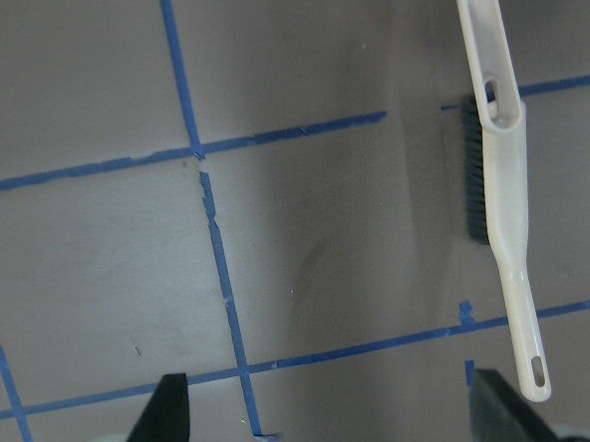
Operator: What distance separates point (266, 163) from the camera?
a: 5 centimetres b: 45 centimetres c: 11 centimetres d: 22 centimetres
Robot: b
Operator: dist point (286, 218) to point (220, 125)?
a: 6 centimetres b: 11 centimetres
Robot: b
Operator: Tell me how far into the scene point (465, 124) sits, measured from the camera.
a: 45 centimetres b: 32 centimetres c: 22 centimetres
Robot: a
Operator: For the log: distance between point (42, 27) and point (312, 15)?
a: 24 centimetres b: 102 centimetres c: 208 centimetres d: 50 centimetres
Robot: a
